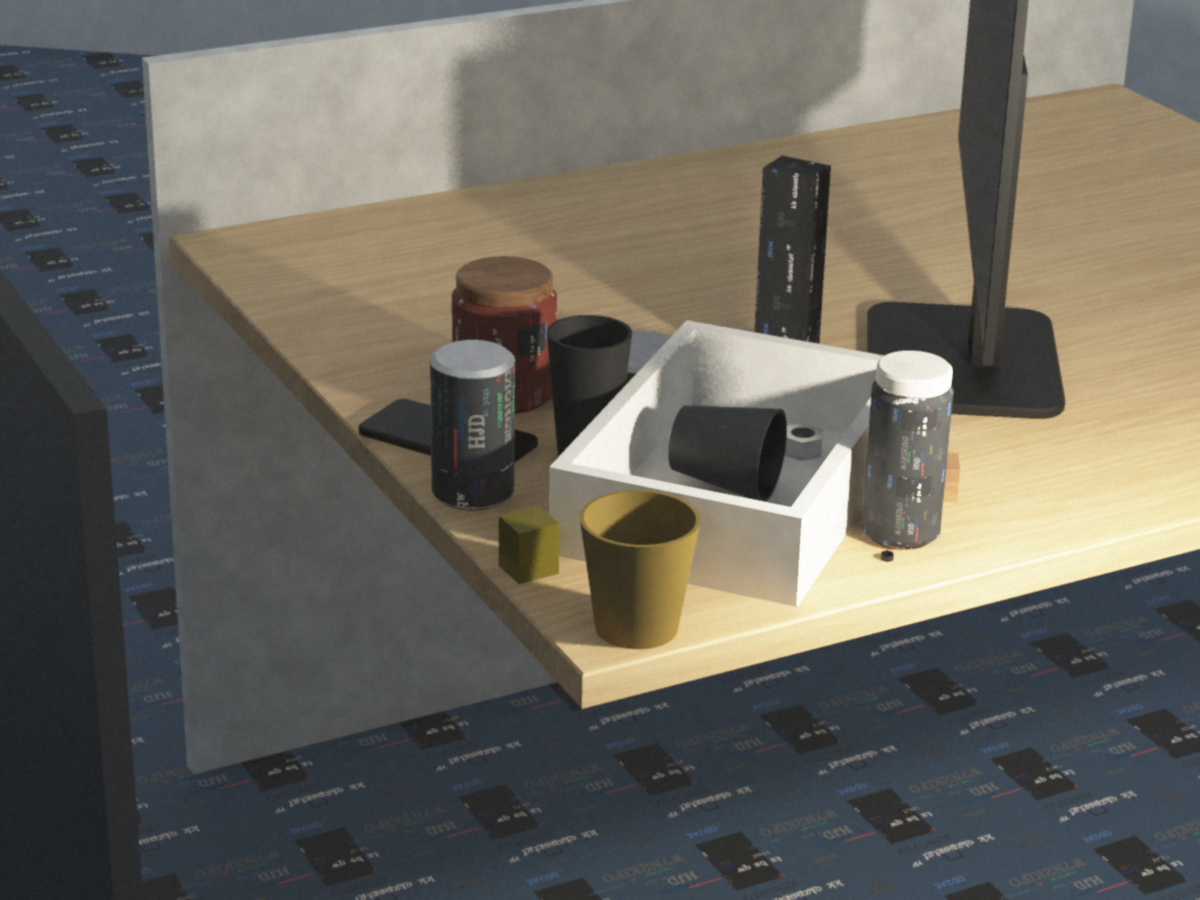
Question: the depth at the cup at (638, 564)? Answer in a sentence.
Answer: The cup at (638, 564) lies at roughly 1.79 m from the camera.

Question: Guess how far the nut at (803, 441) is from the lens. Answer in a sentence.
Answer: The z-distance from the camera to the nut at (803, 441) is 2.09 m.

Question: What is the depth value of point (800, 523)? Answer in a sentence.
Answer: The camera is separated from point (800, 523) by 1.86 m.

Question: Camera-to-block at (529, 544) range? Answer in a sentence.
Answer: The distance from the camera to the block at (529, 544) is 1.90 m.

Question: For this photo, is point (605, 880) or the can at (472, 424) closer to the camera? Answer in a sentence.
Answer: Between point (605, 880) and the can at (472, 424), the one more in the foreground is the can at (472, 424).

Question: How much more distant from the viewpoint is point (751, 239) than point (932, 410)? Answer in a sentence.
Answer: Seen from the camera, point (751, 239) lies further off than point (932, 410) by about 0.62 m.

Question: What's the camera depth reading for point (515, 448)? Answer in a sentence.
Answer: In this image, the depth of point (515, 448) is roughly 2.09 m.

